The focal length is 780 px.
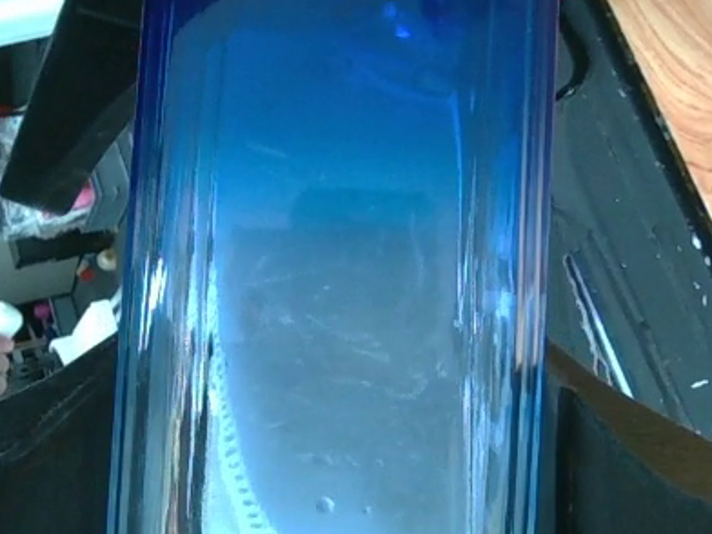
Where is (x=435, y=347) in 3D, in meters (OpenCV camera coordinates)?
(0.010, 0.010, 0.103)

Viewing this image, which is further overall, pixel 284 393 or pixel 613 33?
pixel 613 33

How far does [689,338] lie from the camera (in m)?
0.324

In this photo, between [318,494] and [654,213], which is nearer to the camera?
[318,494]

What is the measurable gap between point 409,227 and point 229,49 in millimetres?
35

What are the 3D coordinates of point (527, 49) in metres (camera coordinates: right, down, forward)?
(0.023, -0.029, 0.104)

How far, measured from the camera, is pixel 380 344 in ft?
0.337

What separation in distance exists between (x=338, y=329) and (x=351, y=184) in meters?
0.019

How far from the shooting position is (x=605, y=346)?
0.362m

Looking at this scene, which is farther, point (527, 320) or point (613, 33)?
point (613, 33)

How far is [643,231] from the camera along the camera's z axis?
13.02 inches

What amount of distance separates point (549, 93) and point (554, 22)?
0.034 feet

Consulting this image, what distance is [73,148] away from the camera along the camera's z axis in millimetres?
166

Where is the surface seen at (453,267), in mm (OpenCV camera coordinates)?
(13, 0, 103)

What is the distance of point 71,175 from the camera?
17.3cm

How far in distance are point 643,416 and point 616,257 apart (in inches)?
10.45

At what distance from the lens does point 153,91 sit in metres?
0.107

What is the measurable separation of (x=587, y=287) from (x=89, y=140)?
0.847 ft

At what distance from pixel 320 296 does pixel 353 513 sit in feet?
0.091

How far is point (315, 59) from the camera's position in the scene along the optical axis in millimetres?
105

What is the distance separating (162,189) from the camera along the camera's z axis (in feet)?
0.348
